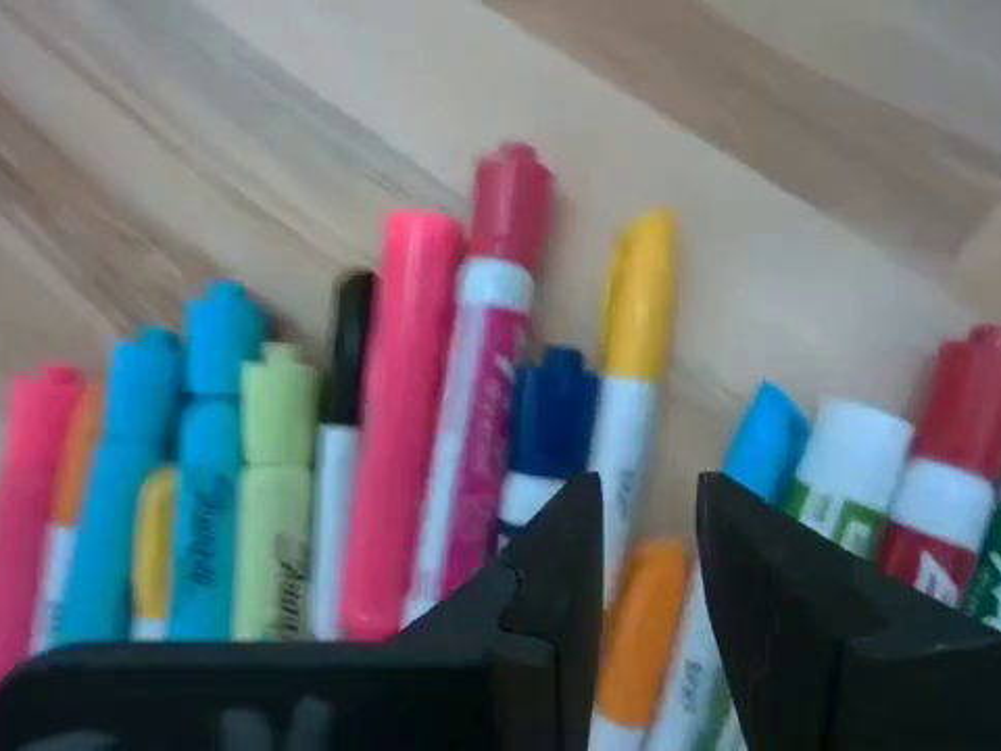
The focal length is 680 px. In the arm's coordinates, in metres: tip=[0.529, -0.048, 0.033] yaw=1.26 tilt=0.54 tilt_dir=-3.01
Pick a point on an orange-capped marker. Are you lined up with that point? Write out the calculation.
Orange-capped marker: at (639, 601)
Where the gripper would land: (681, 484)
Gap right in the picture ≈ -0.008 m
Gap up in the picture ≈ -0.024 m
Picture right, in the arm's axes = (cos(yaw), sin(yaw)) = (cos(1.26), sin(1.26)) = (0.306, 0.952)
Picture up, in the arm's axes = (-sin(yaw), cos(yaw)) = (-0.952, 0.306)
Move = gap right · picture right + gap up · picture up = -0.008 · (0.306, 0.952) + (-0.024) · (-0.952, 0.306) = (0.020, -0.015) m
Target = tip + move = (0.529, -0.048) + (0.020, -0.015) = (0.549, -0.063) m
Distance to move = √(0.020² + (-0.015)²) = 0.025 m
Lined up (within 0.02 m)? 0.025 ≥ 0.02, so no
